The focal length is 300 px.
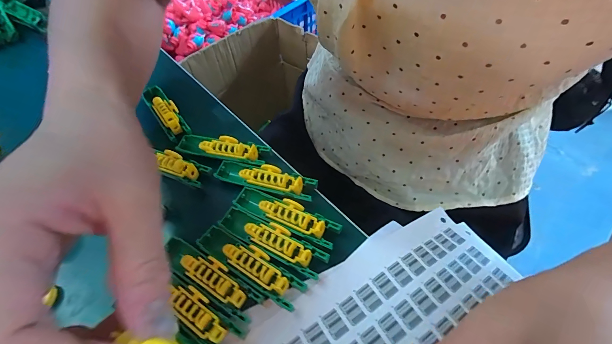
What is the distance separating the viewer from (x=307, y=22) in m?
1.051

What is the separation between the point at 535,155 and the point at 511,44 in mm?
235

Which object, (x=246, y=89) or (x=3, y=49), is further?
(x=246, y=89)

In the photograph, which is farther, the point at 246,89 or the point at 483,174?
the point at 246,89

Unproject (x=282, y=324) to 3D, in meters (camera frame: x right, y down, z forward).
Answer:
(-0.014, 0.091, 0.178)

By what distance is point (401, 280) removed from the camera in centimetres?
19.0

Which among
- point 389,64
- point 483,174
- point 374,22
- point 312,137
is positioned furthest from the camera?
point 312,137

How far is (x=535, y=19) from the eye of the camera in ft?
0.545

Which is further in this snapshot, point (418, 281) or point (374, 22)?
point (374, 22)

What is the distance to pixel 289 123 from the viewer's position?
45.3cm

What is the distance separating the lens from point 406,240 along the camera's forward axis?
0.697 ft

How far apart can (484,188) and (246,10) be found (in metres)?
1.081

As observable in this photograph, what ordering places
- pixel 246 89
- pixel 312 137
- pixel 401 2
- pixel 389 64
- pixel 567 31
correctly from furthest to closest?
pixel 246 89 > pixel 312 137 > pixel 389 64 > pixel 401 2 > pixel 567 31

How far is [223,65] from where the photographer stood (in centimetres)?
85.5

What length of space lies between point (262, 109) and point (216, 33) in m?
0.312

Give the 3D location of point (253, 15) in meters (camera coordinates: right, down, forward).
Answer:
(-0.202, -0.598, 1.138)

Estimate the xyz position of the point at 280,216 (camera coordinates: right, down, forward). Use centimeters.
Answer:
(-1.8, 3.1, 20.8)

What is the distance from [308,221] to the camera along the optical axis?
0.204 metres

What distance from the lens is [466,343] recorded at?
0.389 feet

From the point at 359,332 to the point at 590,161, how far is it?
1.381 metres

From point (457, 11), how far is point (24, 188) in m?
0.228

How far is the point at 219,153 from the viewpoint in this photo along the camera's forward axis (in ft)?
0.796

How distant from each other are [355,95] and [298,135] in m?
0.123
